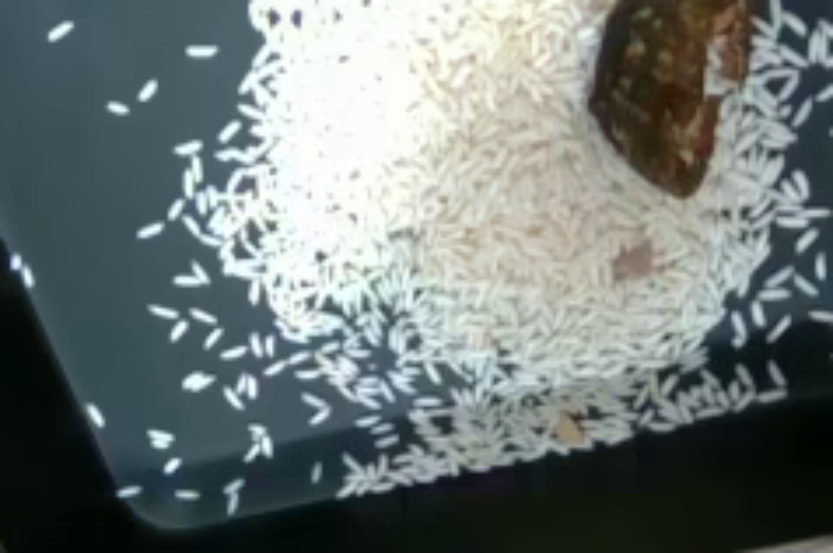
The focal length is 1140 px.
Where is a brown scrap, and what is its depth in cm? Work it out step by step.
Location: (673, 36)
Opposite edges: (603, 40), (729, 93)
Span in pixels = sqrt((729 - 603)**2 + (93 - 40)**2) = 137 px
True span ~ 2.7 cm
Depth = focal length * true span / span in pixels = 1140 * 2.7 / 137 = 22.5 cm
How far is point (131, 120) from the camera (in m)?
0.259
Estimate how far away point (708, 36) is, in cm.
21.1
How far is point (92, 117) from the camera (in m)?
0.261
